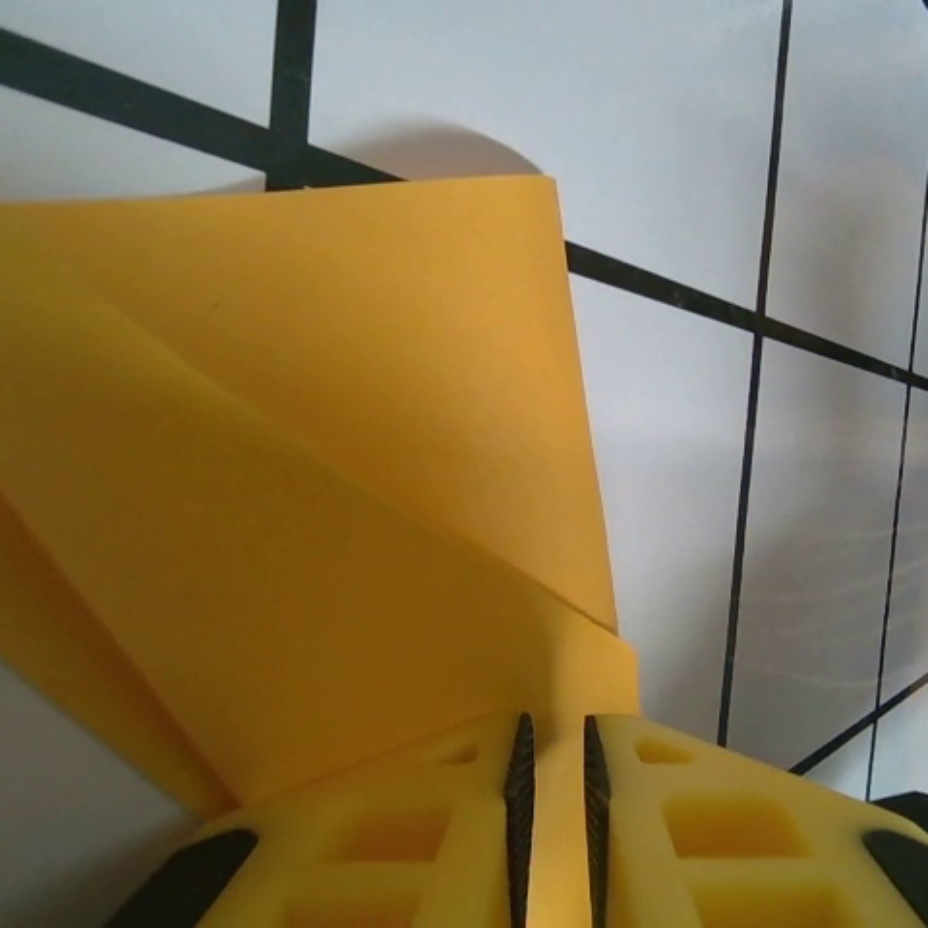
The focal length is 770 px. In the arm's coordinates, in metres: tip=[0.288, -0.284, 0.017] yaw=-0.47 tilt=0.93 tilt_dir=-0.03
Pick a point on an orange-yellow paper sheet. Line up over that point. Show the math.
Orange-yellow paper sheet: pixel (265, 493)
Spot straight below the gripper: (525, 734)
Gap right in the image ≈ -0.033 m
Gap up in the image ≈ 0.035 m
Image right, in the arm's axes = (cos(yaw), sin(yaw)) = (cos(-0.47), sin(-0.47)) = (0.892, -0.453)
Image up, in the arm's axes = (-sin(yaw), cos(yaw)) = (0.453, 0.892)
Move = gap right * image right + gap up * image up = -0.033 * (0.892, -0.453) + 0.035 * (0.453, 0.892) = (-0.014, 0.046) m
New position = tip + move = (0.288, -0.284) + (-0.014, 0.046) = (0.274, -0.238) m
Distance to move = sqrt((-0.014)^2 + 0.046^2) = 0.048 m
Lined up before moving (within 0.02 m)? 0.048 >= 0.02, so no
